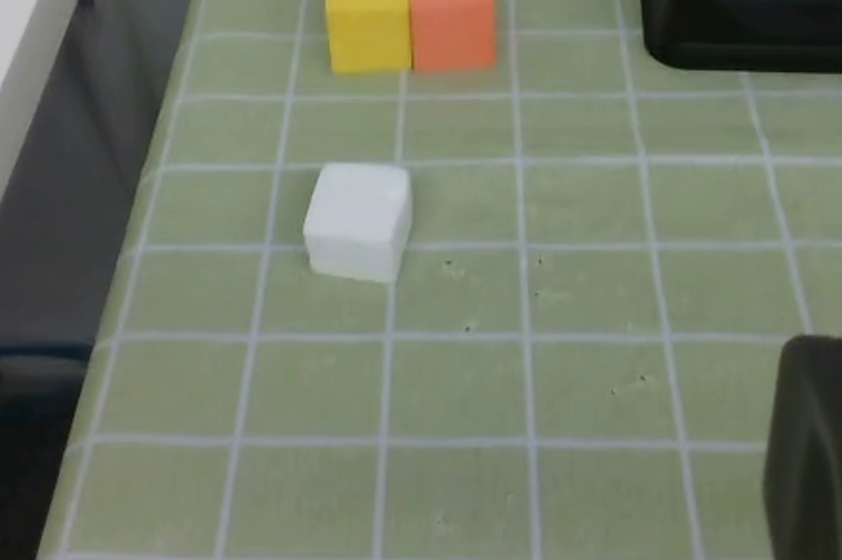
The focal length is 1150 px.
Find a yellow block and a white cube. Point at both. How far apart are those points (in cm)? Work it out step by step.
Yellow block: pixel (366, 14), depth ≈ 49.1 cm
White cube: pixel (359, 221), depth ≈ 41.8 cm
Difference in the image plane ≈ 8.3 cm
Depth difference = 49.1 - 41.8 = 7.3 cm
Total distance = √(difference in the image plane² + depth difference²) = √(8.3² + 7.3²) = 11.1 cm
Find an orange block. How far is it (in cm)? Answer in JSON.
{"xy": [452, 10], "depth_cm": 49.0}
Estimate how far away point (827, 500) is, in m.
0.092
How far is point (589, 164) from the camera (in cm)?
46.8
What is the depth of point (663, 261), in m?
0.431
